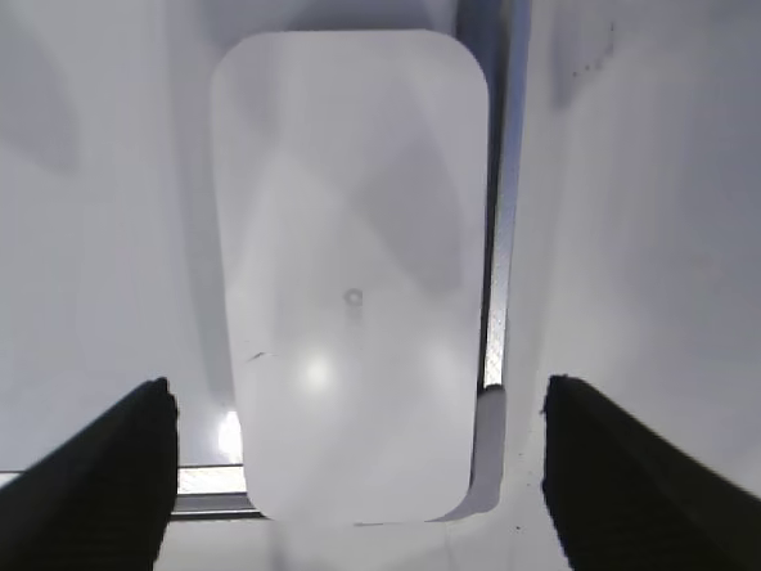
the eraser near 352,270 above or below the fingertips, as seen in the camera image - above
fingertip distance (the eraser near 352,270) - 0.042 meters
